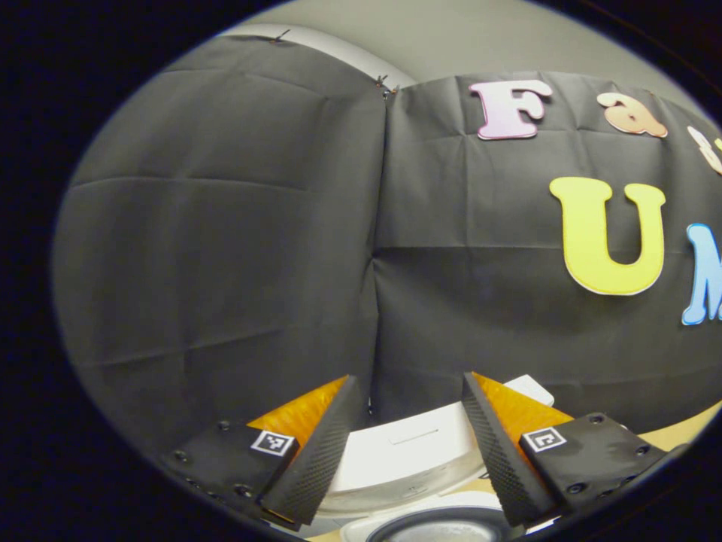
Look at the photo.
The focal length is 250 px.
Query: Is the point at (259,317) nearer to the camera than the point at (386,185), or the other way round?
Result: the point at (259,317)
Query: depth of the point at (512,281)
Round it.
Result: 0.49 m
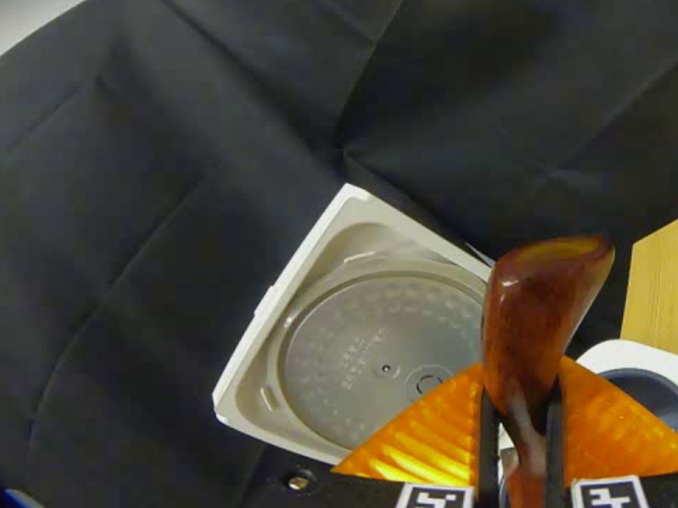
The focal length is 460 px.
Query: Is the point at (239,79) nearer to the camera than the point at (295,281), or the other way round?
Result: the point at (295,281)
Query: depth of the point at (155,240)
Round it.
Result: 0.98 m
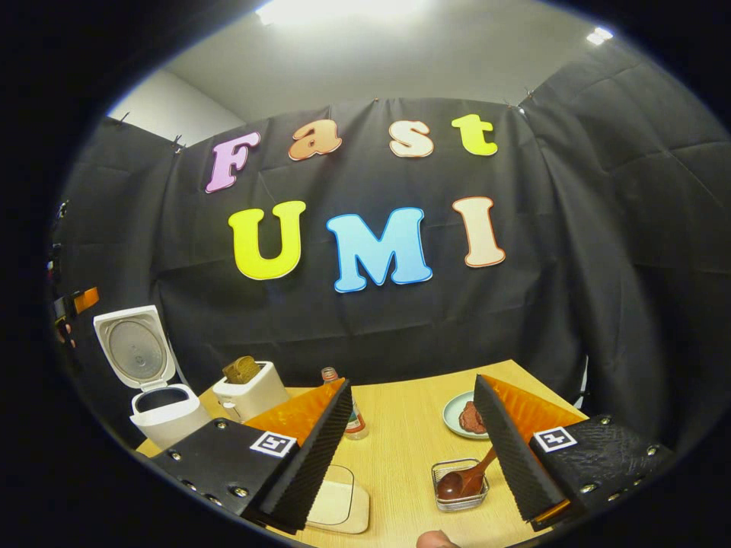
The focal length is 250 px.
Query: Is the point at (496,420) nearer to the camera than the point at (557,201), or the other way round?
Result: the point at (496,420)
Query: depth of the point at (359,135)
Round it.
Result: 0.90 m
